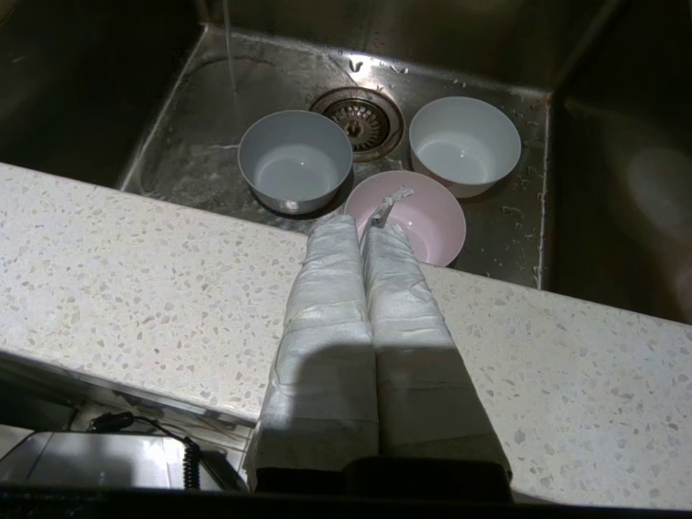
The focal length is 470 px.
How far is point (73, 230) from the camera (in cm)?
24.9
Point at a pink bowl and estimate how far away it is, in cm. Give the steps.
Position in the image: (426, 216)
Edge pixels: (353, 190), (465, 235)
Size in the image = sqrt((465 - 353)**2 + (235 - 190)**2) = 121 px
True size ~ 12.8 cm
Distance = focal length * true size / size in the image = 470 * 12.8 / 121 = 49.7 cm
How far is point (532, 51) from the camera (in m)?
0.556
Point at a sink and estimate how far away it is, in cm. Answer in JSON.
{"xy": [634, 181], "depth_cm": 37.6}
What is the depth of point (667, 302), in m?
0.303
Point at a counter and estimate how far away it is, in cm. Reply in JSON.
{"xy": [65, 245], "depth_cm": 24.5}
